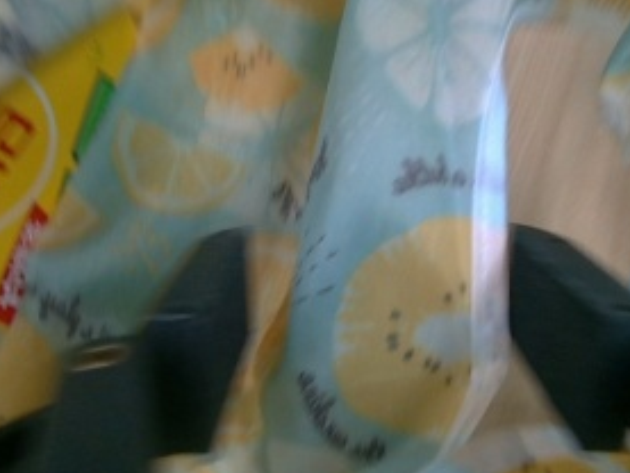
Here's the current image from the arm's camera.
Input: Give me the range from the camera to pixel column 558, row 212. Report lengths in inches.
Output: 6.5
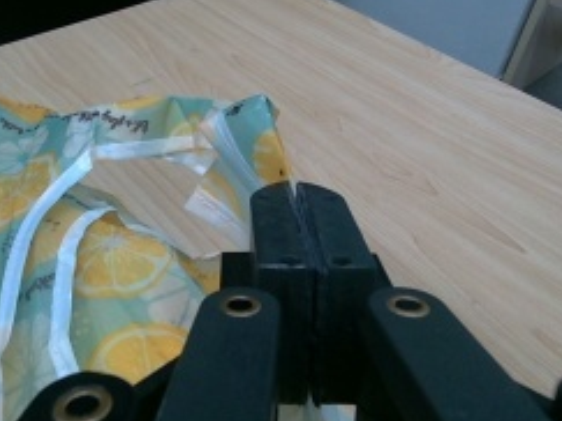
Input: Give me the range from the camera to pixel column 322, row 56. Report lengths in inches.
Output: 20.6
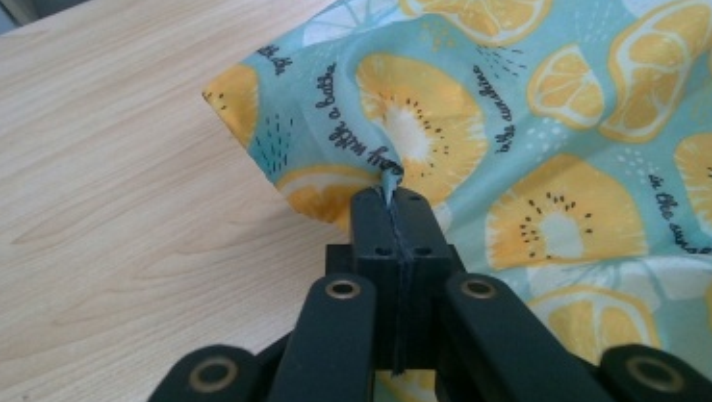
Input: Give me the range from the camera to pixel column 104, row 399. Report lengths in inches.
Output: 6.9
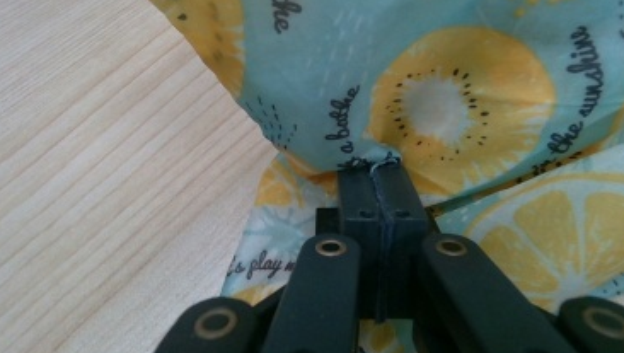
Input: Give me the range from the camera to pixel column 415, row 152. Report lengths in inches.
Output: 3.9
